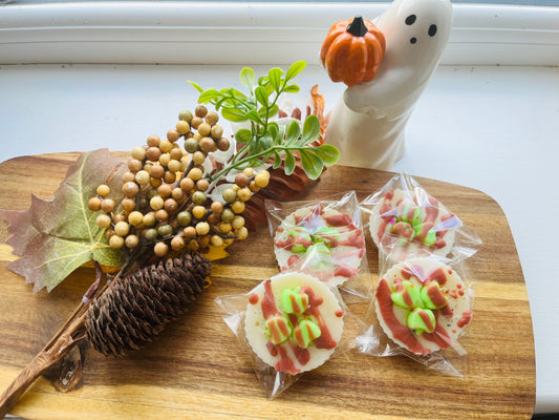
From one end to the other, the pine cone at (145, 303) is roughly 9.1 centimeters.
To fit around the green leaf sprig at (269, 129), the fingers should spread 10.0 centimeters.
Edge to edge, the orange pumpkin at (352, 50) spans 4.4 centimeters.
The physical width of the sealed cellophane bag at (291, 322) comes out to 7.2 centimeters.
